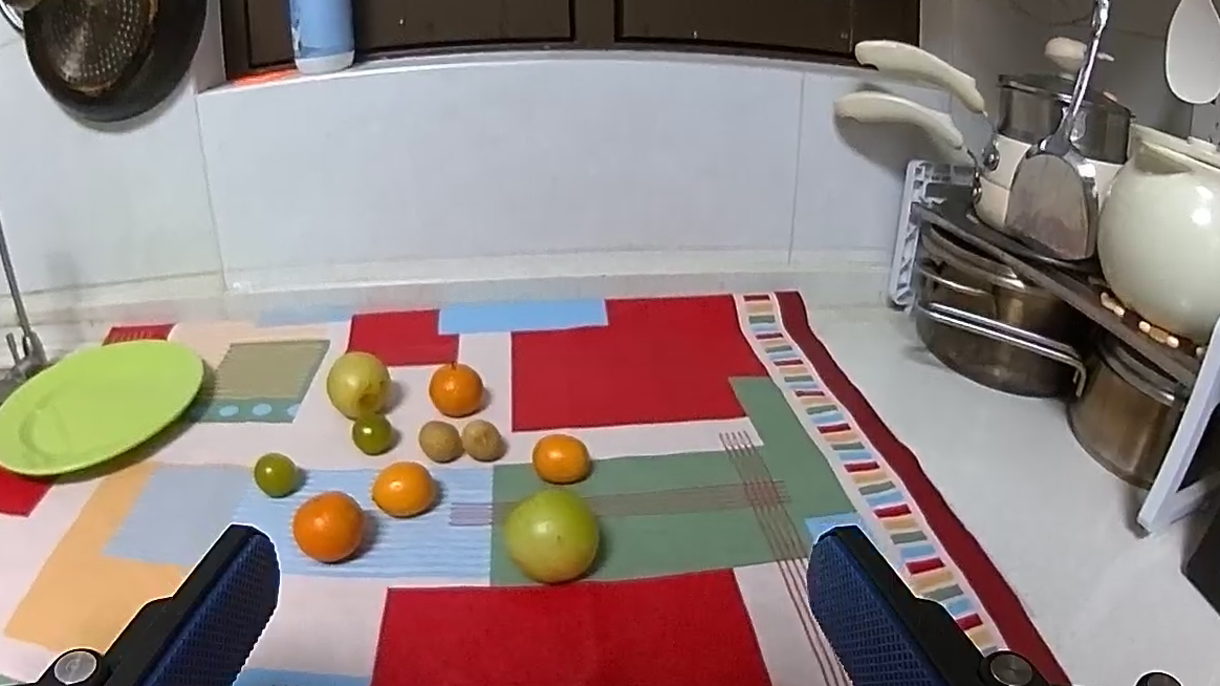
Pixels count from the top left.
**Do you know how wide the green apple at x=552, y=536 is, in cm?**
Best guess: 4.9 cm.

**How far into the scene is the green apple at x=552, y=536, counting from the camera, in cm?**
Around 31.7 cm.

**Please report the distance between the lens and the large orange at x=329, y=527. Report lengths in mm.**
Approximately 332 mm.

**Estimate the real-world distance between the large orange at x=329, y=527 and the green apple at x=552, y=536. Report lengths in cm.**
Looks like 12.3 cm.

